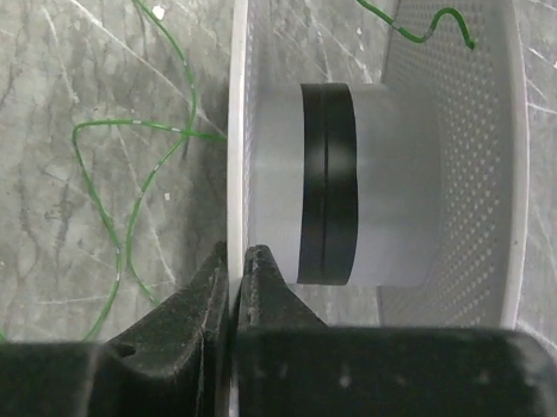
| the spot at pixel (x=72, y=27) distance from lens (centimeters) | 24.6 |
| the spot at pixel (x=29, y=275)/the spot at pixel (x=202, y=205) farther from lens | spot at pixel (x=202, y=205) |
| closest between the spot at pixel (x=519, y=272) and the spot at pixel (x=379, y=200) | spot at pixel (x=519, y=272) |
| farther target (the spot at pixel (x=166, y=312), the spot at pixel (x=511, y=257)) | spot at pixel (x=511, y=257) |
